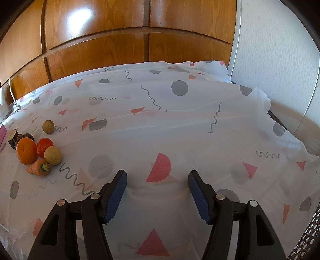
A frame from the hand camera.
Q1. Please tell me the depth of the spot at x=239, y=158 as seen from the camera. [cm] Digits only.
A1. 13.9

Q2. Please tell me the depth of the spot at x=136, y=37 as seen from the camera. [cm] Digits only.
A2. 30.3

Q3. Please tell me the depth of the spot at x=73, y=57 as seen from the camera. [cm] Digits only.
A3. 28.2

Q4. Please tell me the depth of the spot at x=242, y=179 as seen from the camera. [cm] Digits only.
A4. 11.7

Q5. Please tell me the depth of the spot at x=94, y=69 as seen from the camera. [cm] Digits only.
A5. 33.5

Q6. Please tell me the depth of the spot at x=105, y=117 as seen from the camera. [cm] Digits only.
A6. 18.9

